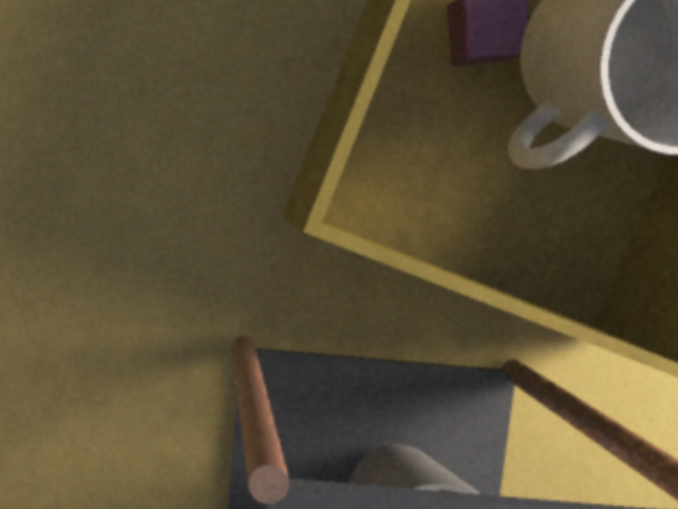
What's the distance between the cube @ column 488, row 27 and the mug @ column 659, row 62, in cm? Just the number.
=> 9.4
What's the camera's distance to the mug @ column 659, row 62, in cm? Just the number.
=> 49.9
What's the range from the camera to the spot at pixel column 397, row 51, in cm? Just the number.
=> 51.0
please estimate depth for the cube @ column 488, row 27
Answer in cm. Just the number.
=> 48.2
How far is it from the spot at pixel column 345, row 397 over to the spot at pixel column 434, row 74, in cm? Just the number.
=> 19.2
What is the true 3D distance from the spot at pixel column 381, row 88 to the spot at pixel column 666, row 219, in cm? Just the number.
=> 17.1
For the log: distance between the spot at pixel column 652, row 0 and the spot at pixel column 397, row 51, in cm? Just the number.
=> 13.2
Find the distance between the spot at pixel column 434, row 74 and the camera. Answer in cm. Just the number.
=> 51.4
